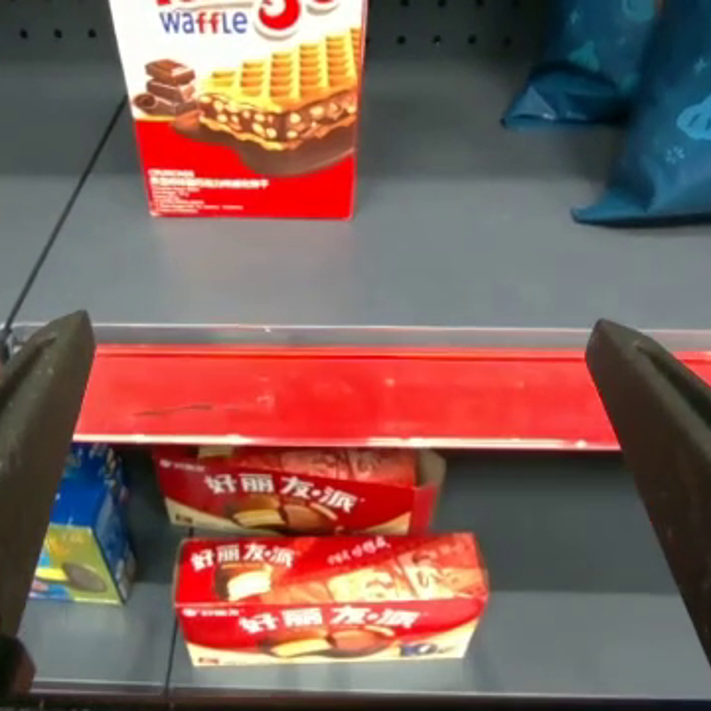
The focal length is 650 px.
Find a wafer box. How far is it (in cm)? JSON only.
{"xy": [243, 68], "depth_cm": 26.4}
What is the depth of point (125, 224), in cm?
31.2
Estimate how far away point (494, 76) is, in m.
0.456
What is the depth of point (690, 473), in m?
0.090
